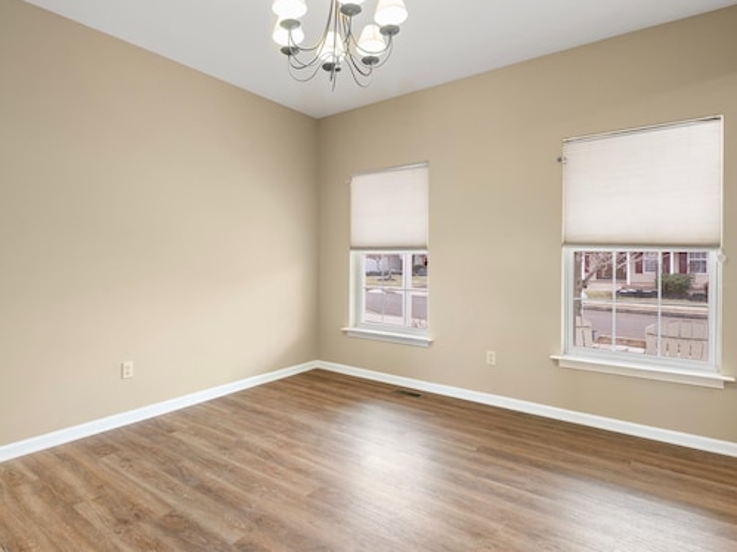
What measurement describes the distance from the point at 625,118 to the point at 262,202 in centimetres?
313

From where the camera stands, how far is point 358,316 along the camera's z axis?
4844 mm

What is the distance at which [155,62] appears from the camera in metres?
3.31

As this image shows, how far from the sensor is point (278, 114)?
4.43 meters

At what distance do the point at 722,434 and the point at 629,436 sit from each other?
0.52m

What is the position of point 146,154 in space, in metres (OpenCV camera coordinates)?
(-1.77, -0.97, 3.29)

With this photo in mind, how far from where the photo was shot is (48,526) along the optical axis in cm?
198

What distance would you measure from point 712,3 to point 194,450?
441 centimetres

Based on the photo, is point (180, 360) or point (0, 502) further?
point (180, 360)

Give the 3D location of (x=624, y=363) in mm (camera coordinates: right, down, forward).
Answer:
(1860, 640, 3364)

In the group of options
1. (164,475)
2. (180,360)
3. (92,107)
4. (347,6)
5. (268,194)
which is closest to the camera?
(347,6)

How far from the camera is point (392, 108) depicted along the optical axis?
14.2 ft

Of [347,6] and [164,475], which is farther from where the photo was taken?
[164,475]

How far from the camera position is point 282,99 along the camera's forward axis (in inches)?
170

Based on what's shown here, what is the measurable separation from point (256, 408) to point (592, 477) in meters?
2.46

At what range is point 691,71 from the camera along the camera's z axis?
10.0ft

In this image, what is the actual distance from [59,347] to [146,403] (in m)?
0.82

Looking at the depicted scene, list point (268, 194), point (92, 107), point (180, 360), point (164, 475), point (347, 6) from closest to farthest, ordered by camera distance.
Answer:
point (347, 6) < point (164, 475) < point (92, 107) < point (180, 360) < point (268, 194)

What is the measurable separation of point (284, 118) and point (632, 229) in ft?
10.9

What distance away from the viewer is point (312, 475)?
8.40 feet

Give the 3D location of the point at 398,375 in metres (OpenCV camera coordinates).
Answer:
(0.28, 1.00, 4.42)

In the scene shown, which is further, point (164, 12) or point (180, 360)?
point (180, 360)

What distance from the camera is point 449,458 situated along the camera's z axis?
112 inches
